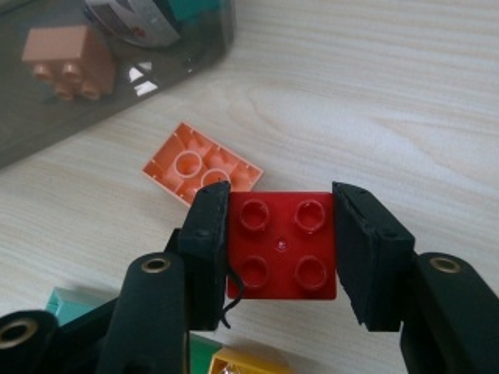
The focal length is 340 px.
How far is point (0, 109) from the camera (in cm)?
20.0
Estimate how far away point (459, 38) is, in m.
0.188
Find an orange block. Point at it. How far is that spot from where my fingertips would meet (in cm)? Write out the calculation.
Where the fingertips would meet: pixel (278, 206), depth ≈ 11.2 cm
Orange block: pixel (67, 56), depth ≈ 16.3 cm
Ahead = object depth - fingertip depth = 16.3 - 11.2 = 5.1 cm
Right of the fingertips ≈ -9.8 cm
Down from the fingertips ≈ -7.0 cm
Straight-line distance = √(ahead² + right² + down²) = √(5.1² + (-9.8)² + (-7.0)²) = 13.1 cm
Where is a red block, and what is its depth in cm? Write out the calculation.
Pixel: (281, 237)
Edges: (282, 192), (282, 298)
Size in the image = 298 - 192 = 106 px
Real size ≈ 3.1 cm
Distance = focal length × real size / size in the image = 340 × 3.1 / 106 = 9.9 cm
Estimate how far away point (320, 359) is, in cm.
14.4
